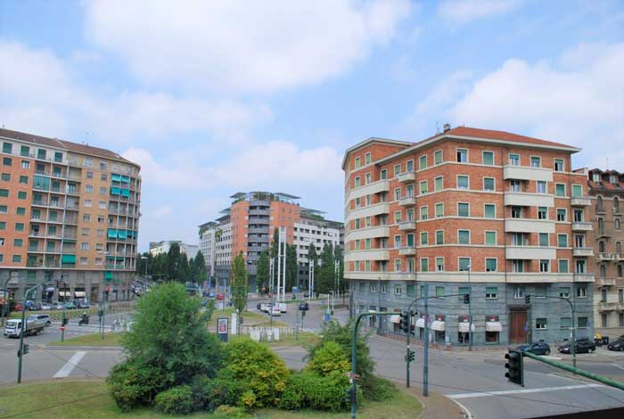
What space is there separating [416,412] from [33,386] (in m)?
19.7

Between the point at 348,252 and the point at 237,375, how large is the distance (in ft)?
147

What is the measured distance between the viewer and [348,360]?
79.3 feet

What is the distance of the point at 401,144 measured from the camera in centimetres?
6075

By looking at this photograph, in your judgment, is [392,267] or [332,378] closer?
[332,378]

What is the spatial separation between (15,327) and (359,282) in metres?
39.5

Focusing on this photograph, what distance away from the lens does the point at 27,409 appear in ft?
66.9

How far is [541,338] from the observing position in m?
48.1

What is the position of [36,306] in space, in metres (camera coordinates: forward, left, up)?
(74.25, 43.20, -15.15)

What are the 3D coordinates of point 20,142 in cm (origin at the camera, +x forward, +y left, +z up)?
(7925, 4865, 1125)

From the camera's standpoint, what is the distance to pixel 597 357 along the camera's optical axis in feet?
137

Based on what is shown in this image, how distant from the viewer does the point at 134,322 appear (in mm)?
23328

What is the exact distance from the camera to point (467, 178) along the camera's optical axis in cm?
4847

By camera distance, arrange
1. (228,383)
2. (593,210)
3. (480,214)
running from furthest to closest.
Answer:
(593,210), (480,214), (228,383)

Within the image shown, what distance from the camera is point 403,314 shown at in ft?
72.7

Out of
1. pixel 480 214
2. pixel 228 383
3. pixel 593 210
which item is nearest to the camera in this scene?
pixel 228 383

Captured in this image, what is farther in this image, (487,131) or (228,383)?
(487,131)

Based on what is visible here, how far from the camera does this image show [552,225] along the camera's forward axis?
49.8m

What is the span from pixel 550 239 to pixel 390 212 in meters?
17.5

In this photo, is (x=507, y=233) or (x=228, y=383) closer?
(x=228, y=383)

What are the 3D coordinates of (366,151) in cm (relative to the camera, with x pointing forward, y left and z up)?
(6116, -707, 742)

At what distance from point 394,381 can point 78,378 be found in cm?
1895

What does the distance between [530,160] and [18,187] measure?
255ft
